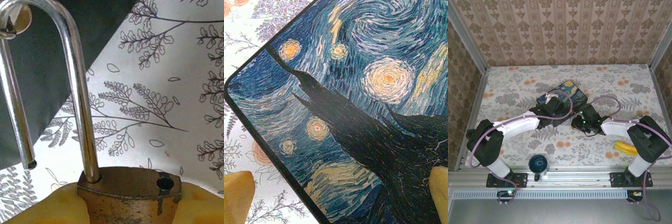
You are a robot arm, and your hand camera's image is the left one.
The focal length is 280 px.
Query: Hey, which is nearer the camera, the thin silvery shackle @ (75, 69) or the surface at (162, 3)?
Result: The thin silvery shackle @ (75, 69).
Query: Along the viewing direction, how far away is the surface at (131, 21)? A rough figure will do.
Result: Around 11 cm.
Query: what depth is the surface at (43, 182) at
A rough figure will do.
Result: Around 17 cm.
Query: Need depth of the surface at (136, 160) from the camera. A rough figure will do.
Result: Around 12 cm.
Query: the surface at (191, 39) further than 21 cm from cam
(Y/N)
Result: N.
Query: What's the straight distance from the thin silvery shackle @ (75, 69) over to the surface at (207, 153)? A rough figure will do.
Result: Around 6 cm.
